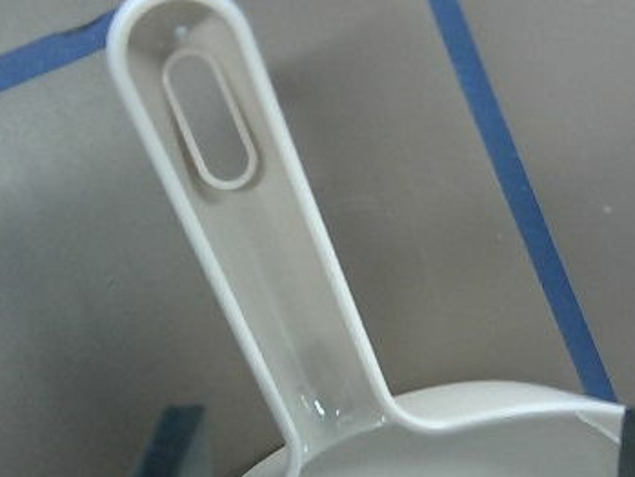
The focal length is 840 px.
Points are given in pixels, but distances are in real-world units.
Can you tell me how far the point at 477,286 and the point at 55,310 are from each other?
143 mm

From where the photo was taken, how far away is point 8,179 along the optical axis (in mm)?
277

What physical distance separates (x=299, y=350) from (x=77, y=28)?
12.9cm

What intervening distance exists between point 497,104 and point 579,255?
0.061 m

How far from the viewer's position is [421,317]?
293 mm

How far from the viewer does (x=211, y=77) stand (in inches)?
11.16

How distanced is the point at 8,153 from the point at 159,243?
0.056 metres

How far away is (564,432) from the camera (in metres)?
0.288

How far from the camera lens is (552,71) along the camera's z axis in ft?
0.971

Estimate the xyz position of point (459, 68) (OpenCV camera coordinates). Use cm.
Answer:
(5.0, -5.9, 29.2)

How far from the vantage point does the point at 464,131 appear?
0.962ft

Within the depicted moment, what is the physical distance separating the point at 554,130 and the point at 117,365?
0.171 metres

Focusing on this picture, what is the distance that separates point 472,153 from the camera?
11.55 inches

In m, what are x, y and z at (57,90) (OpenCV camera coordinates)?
(-0.085, -0.048, 0.278)

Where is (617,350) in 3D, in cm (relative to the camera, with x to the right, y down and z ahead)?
(10.9, 4.1, 30.0)

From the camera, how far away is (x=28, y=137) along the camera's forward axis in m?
0.278

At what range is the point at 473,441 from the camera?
290 millimetres

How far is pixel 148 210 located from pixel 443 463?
0.436 ft
